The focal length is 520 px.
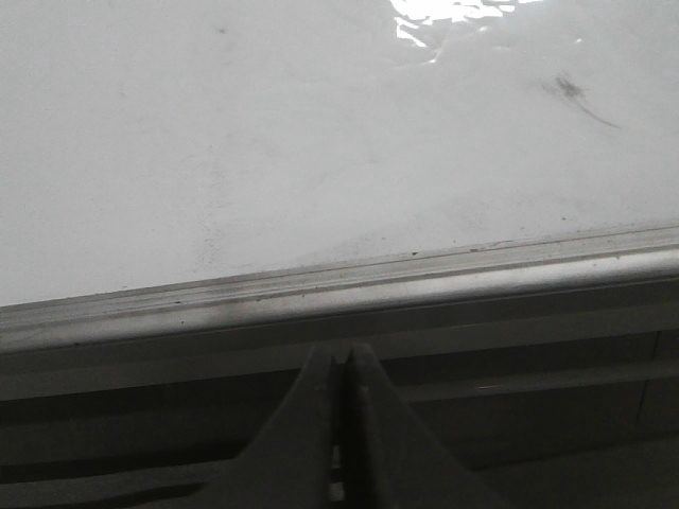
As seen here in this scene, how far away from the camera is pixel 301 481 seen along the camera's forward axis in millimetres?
65

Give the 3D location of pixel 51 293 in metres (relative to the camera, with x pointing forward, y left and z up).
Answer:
(0.219, 0.120, -0.025)

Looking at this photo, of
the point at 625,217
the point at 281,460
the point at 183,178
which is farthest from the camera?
the point at 183,178

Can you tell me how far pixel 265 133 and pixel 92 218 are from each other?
8.1 cm

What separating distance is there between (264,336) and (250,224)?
0.045m

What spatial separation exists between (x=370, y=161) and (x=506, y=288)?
7.1 cm

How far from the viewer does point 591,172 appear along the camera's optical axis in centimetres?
19.9

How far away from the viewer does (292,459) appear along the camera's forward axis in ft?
0.230

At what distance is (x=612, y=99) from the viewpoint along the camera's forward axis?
0.658 feet

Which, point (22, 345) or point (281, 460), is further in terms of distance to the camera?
point (22, 345)

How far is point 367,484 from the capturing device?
69 millimetres

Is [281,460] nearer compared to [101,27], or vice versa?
[281,460]

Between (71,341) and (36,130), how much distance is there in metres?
0.091

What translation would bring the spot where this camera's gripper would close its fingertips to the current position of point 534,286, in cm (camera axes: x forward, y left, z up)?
(7.7, -7.2, 1.3)

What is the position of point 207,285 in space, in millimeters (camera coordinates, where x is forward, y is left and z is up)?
(212, 54, -21)

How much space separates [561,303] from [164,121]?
17.3 centimetres

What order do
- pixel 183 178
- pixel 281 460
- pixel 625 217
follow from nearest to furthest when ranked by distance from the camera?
pixel 281 460
pixel 625 217
pixel 183 178

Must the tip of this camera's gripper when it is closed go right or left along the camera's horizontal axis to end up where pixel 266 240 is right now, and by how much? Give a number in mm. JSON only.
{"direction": "left", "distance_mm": 29}

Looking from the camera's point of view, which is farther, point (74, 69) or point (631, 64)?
point (74, 69)

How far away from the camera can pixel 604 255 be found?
0.194 m

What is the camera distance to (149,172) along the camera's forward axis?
21.9 centimetres

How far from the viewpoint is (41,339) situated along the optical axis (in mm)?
213

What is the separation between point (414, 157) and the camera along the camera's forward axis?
0.208 metres

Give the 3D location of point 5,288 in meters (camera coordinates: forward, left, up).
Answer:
(0.221, 0.140, -0.023)

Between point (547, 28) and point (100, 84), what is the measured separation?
18.5cm

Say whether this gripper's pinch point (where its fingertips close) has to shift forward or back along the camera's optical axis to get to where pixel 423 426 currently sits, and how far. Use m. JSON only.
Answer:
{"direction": "back", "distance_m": 0.035}

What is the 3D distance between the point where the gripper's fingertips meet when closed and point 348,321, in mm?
84
